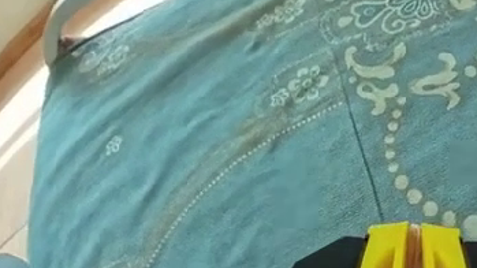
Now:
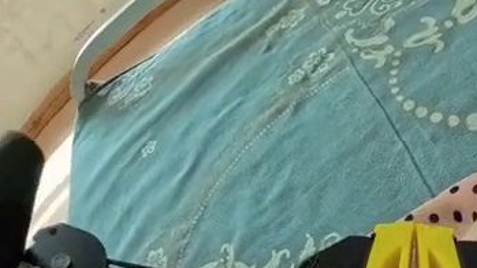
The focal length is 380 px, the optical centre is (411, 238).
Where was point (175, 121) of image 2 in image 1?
[144, 116]
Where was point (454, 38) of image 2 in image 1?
[473, 95]
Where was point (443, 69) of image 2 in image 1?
[451, 138]
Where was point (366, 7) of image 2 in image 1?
[377, 18]
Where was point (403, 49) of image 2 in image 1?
[410, 96]
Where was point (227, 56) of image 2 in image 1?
[209, 44]
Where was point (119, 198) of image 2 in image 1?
[80, 198]
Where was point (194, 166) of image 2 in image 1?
[157, 186]
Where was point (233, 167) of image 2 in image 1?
[196, 203]
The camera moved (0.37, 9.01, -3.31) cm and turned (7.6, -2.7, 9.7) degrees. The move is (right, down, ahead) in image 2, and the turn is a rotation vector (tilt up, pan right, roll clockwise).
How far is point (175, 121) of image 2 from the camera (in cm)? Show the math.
Match in image 1: (144, 116)
Lens distortion: too large to triangulate
Depth by eye ≈ 33.5 cm
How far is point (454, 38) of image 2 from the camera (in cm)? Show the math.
Match in image 1: (473, 95)
Lens distortion: too large to triangulate
Depth by eye ≈ 27.5 cm
